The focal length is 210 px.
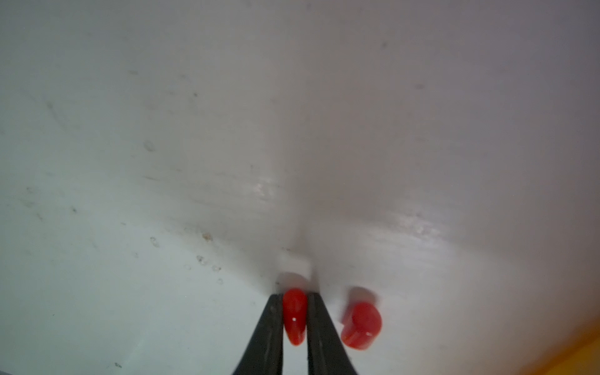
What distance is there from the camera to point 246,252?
8.7cm

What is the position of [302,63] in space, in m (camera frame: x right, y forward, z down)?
(0.001, 0.050, -0.027)

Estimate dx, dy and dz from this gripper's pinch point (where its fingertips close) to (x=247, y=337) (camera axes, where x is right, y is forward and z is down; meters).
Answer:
(-0.029, 0.027, 0.033)

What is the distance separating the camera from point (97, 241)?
0.10 meters

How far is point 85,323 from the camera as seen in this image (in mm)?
150

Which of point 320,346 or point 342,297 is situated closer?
point 320,346

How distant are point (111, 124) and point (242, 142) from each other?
4.4 cm

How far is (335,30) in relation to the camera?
0.152ft

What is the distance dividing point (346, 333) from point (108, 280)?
0.416ft

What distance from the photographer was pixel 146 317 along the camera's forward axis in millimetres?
129

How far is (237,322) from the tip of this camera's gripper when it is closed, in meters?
0.04

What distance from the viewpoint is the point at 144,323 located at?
0.13m

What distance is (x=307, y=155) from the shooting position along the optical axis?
6.2cm

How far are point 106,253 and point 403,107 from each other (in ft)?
0.46

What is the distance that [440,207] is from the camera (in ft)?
0.21

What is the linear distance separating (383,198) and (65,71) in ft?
0.33

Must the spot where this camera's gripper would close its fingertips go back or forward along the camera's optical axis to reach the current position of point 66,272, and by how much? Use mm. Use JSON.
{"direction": "forward", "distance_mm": 23}

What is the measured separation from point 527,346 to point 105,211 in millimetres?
181

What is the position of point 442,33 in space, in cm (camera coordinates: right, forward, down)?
(3.0, 4.4, -3.0)

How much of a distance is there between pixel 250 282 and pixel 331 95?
82 mm

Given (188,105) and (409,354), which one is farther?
(409,354)

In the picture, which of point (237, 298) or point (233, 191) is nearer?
point (233, 191)

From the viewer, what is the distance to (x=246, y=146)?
0.209 ft

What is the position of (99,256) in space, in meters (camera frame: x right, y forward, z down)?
(-0.099, 0.105, 0.034)

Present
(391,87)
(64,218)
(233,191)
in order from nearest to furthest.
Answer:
(391,87)
(233,191)
(64,218)

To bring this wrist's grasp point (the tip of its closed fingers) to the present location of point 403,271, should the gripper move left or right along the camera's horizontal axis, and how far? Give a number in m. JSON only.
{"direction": "right", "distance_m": 0.040}

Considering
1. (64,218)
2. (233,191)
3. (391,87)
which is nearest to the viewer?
(391,87)
